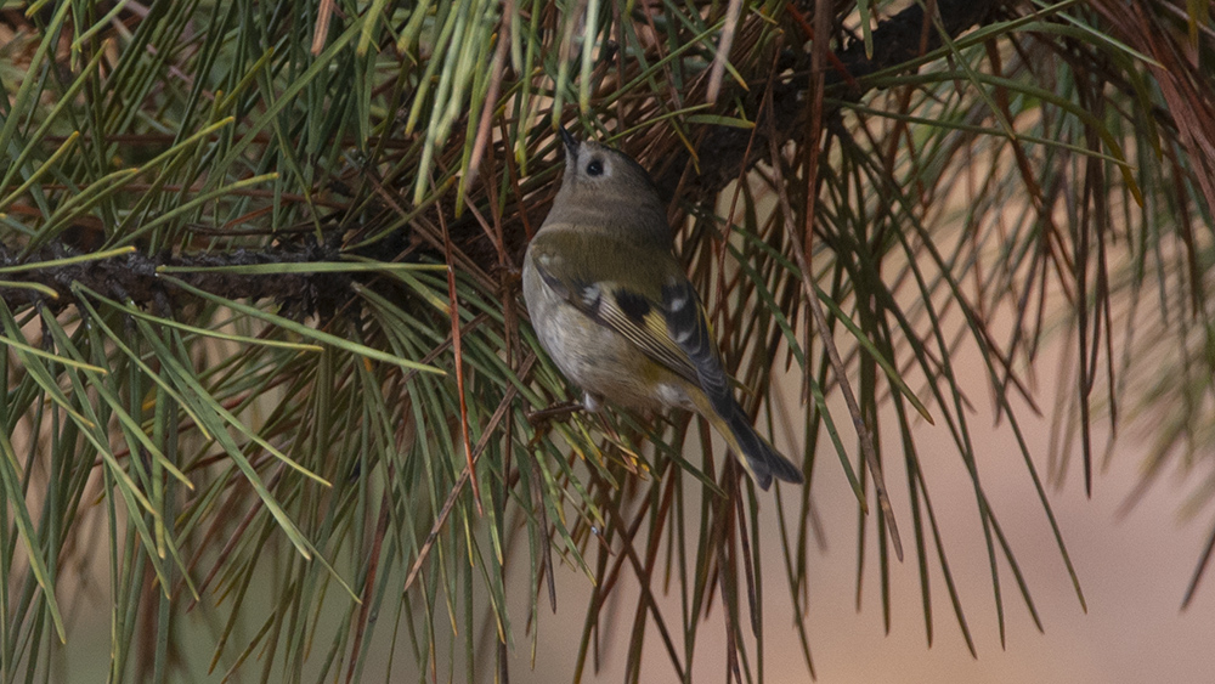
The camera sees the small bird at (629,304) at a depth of 15.1 inches.
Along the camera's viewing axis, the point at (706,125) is 12.8 inches out.
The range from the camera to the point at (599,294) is 15.2 inches.
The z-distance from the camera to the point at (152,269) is 11.2 inches.
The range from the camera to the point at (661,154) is 13.0 inches.
